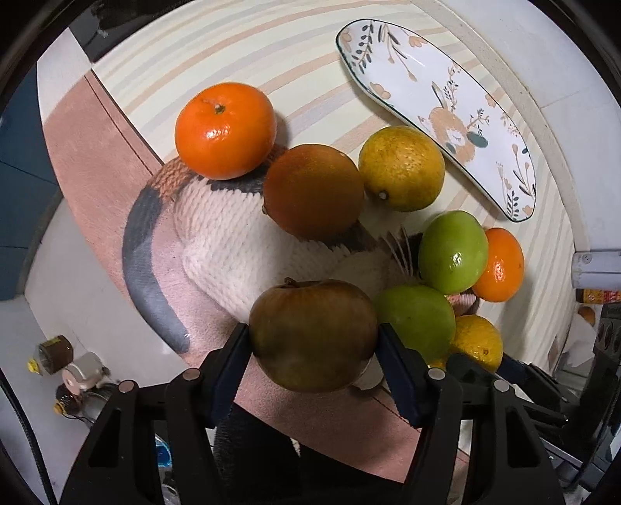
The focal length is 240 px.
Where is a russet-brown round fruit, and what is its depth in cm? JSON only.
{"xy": [312, 192], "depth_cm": 10.7}
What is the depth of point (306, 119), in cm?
15.7
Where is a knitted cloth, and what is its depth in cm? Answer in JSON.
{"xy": [225, 248], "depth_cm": 14.7}
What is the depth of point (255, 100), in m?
0.106
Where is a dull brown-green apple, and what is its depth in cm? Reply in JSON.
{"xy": [312, 336], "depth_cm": 9.4}
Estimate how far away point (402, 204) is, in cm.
13.1
